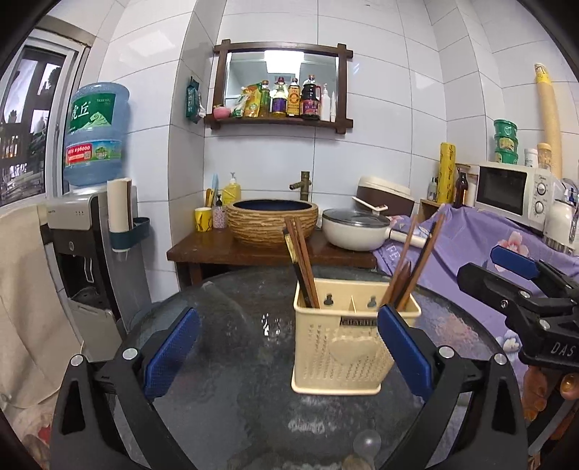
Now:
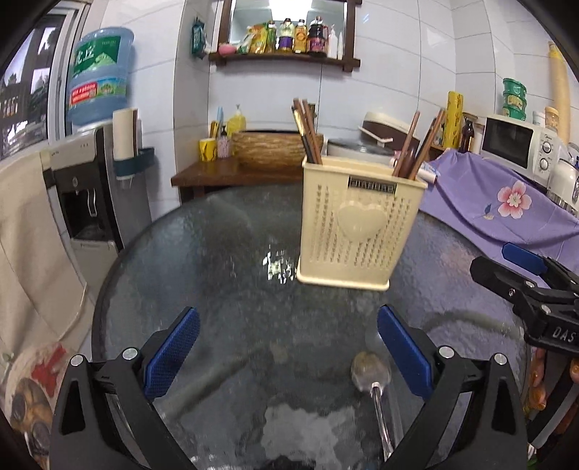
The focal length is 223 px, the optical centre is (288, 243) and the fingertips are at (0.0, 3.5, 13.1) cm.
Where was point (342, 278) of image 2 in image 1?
[335, 389]
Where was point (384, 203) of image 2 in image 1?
[375, 334]
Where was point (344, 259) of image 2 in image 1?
[336, 376]
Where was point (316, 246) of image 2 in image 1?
[309, 368]
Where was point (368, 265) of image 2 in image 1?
[359, 378]
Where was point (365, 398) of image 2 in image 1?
out of view
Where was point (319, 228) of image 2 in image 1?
[311, 356]
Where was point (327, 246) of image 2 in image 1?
[320, 367]
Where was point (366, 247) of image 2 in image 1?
[357, 366]
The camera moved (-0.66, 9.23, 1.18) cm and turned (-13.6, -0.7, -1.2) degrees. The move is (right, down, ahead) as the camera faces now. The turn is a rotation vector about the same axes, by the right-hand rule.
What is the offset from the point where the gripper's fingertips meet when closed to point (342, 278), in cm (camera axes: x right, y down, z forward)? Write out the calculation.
Match in image 1: (335, 389)
Lens distortion: too large to triangulate
Depth ≈ 29.0 cm
Right of the camera ≈ 7.2 cm
Down from the camera ≈ 4.8 cm
Offset = (right, down, depth) - fingertips = (7.2, 4.8, 29.0) - (0.0, 3.5, 13.1) = (7.2, 1.3, 15.9) cm
Between the fingers? no
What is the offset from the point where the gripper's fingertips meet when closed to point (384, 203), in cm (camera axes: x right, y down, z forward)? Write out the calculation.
Match in image 1: (375, 334)
Lens distortion: too large to triangulate
Depth ≈ 22.3 cm
Right of the camera ≈ 10.4 cm
Down from the camera ≈ -4.3 cm
Offset = (right, down, depth) - fingertips = (10.4, -4.3, 22.3) - (0.0, 3.5, 13.1) = (10.4, -7.8, 9.2) cm
Between the fingers? no
